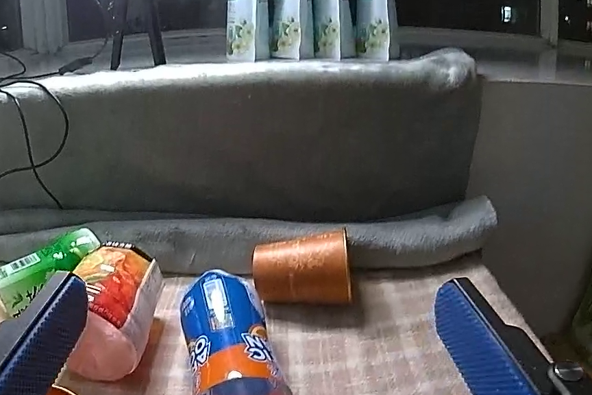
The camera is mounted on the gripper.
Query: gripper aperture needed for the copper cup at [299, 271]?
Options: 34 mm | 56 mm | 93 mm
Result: 56 mm
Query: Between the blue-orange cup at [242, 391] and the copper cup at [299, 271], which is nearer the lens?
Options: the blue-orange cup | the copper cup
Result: the blue-orange cup
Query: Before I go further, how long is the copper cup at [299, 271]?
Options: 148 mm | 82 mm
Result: 82 mm
